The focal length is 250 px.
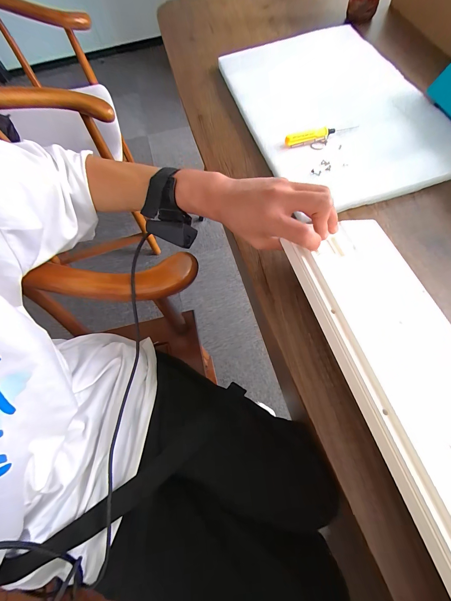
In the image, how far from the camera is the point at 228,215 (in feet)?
0.966

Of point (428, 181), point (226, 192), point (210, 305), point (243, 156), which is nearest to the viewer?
point (226, 192)

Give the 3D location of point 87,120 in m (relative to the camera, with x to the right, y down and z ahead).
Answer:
(-0.379, -0.494, 0.696)

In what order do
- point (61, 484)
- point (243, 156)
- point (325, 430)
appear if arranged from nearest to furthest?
point (325, 430) < point (61, 484) < point (243, 156)

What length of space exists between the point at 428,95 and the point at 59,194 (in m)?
0.587

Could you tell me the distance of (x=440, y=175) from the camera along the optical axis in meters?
0.360

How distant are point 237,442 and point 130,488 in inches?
6.49

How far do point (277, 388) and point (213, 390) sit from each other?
565 mm

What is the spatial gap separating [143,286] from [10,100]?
2.058ft

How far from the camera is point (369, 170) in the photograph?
14.72 inches

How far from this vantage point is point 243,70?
51.7 centimetres

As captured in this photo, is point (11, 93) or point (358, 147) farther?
point (11, 93)

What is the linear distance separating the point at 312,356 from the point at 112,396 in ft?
1.016

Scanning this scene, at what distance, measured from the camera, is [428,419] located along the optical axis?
8.16 inches

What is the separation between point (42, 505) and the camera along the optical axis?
1.059 feet

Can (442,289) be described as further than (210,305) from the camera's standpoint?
No

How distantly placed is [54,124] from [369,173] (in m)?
0.774

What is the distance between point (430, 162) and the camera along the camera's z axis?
368mm

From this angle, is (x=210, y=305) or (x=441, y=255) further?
(x=210, y=305)

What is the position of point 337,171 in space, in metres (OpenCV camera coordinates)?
(0.166, -0.192, 0.378)

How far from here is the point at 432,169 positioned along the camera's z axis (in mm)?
362

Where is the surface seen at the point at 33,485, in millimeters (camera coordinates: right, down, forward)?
(-225, 216, 296)

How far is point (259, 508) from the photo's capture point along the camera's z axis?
14.76 inches
